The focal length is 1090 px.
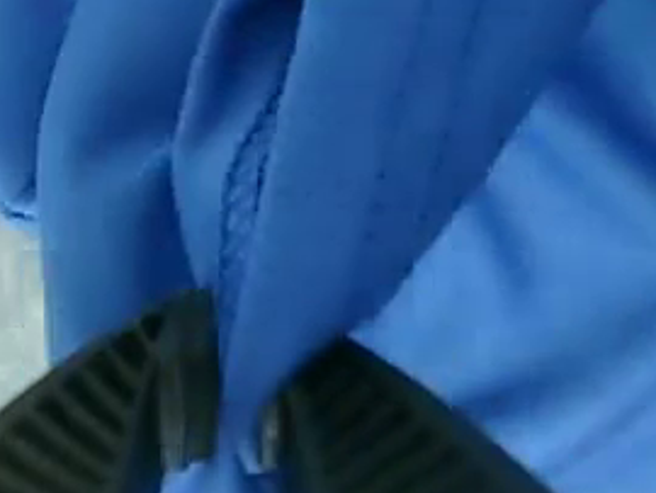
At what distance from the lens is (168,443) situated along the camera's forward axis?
12.0 cm

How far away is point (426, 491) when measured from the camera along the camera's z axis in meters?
0.100

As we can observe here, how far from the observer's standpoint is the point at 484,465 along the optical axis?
10.3cm

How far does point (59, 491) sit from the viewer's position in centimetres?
9.9

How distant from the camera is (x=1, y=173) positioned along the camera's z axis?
8.09 inches

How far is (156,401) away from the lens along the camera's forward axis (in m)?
0.118

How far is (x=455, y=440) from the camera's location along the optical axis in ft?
0.350

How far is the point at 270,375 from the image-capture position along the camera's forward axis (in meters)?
0.125
